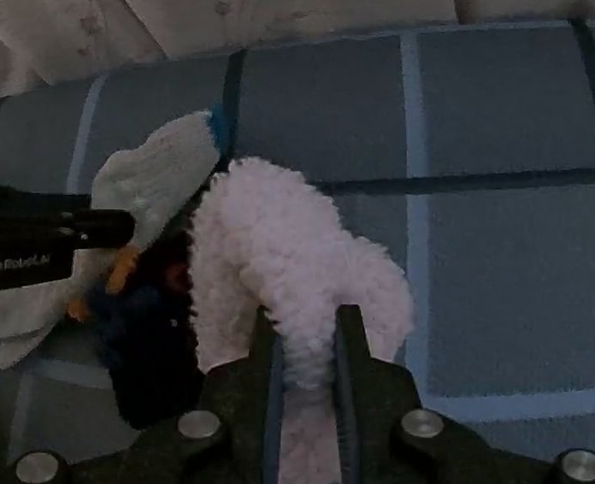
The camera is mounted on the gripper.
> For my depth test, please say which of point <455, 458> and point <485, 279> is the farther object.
point <485, 279>
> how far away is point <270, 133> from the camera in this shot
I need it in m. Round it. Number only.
0.28
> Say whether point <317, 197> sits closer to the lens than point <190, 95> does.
yes
